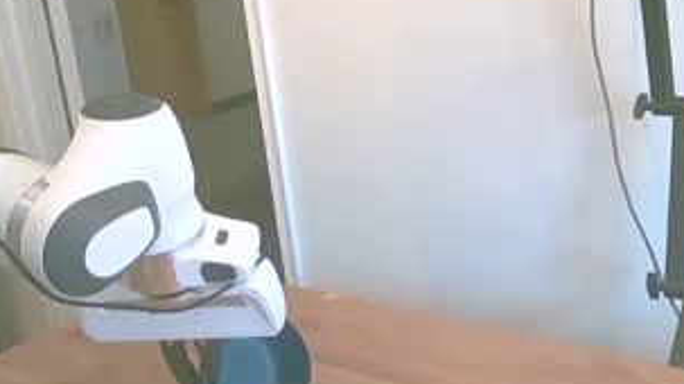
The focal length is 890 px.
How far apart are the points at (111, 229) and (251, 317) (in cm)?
19.5
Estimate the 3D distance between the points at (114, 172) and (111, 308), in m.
0.193
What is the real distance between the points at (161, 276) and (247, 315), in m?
0.096
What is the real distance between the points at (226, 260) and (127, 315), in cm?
13.2
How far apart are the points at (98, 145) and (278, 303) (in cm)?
23.8
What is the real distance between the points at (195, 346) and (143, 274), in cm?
12.3
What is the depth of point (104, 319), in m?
0.857
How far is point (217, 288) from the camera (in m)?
0.807
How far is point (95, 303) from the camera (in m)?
0.847
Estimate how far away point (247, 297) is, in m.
0.822
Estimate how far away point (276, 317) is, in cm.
83.0
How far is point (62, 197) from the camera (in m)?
0.685
